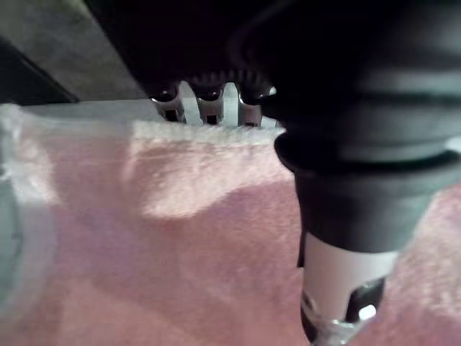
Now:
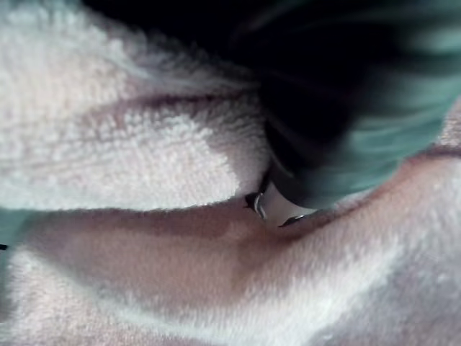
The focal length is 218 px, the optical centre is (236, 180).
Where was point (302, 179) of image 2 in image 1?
moved
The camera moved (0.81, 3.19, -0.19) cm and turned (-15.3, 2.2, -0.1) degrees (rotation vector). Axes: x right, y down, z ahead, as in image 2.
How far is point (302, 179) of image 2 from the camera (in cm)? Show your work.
Same point in image 1: it moved, so can't triangulate
Depth by eye ≈ 7.7 cm
